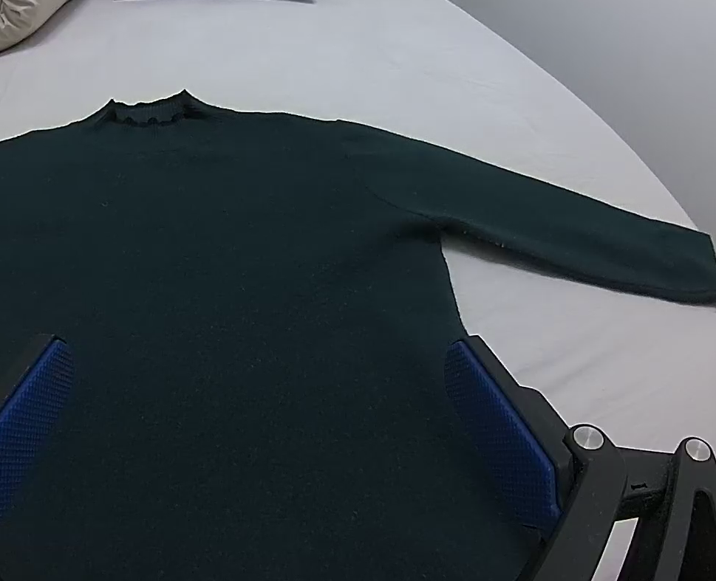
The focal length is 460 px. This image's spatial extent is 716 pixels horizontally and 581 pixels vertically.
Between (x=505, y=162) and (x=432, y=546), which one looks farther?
(x=505, y=162)

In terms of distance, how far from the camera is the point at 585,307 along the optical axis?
377mm

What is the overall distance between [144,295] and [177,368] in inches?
2.56

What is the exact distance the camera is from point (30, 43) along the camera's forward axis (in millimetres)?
530

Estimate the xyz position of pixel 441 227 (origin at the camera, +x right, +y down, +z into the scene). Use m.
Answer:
(0.073, -0.052, 0.388)

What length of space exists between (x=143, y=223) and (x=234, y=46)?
1.293 feet

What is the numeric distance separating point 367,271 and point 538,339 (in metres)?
0.15

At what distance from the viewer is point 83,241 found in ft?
1.02

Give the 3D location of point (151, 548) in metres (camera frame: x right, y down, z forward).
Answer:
(-0.099, 0.145, 0.199)

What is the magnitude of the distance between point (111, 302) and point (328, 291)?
155mm

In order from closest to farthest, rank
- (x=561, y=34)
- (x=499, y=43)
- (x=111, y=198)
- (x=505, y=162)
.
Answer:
(x=111, y=198)
(x=505, y=162)
(x=499, y=43)
(x=561, y=34)

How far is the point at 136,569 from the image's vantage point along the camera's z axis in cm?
18.9

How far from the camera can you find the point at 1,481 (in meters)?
0.07

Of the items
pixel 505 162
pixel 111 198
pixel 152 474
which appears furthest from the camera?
pixel 505 162

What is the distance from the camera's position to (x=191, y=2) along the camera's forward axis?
0.70 m

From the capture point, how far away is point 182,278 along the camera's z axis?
31.2 cm

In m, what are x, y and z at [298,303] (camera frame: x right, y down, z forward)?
(-0.042, 0.009, 0.318)

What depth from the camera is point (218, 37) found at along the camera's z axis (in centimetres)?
60.3

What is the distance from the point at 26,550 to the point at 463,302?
0.34 m

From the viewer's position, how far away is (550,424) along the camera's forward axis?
86 mm

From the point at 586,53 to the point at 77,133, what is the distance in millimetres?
1540

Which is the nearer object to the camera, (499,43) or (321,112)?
(321,112)

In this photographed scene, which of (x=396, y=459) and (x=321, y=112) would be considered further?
(x=321, y=112)
